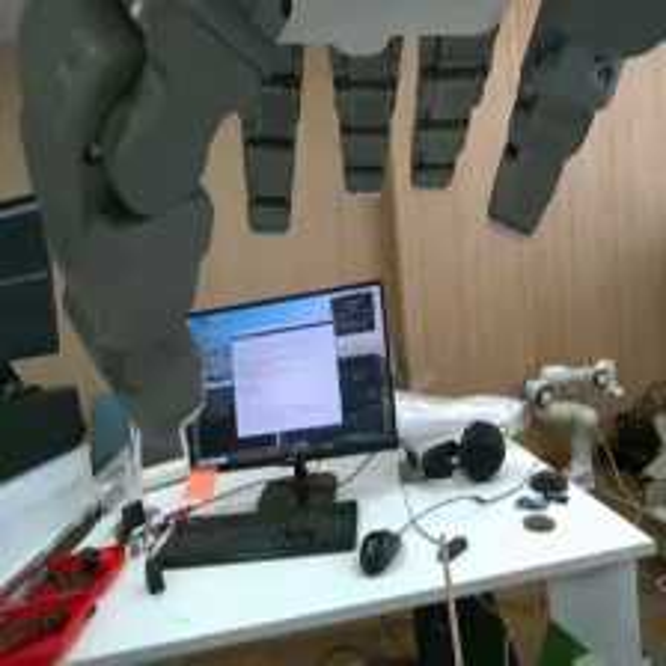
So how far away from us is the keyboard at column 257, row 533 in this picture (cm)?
approximately 87.2cm
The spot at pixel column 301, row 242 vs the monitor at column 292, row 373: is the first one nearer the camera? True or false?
false
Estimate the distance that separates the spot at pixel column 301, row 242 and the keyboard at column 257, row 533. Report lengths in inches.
approximately 74.3in
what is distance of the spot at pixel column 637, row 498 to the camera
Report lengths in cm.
approximately 233.6cm
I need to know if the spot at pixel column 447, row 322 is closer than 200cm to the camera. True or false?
false
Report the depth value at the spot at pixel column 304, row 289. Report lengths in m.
approximately 2.615m
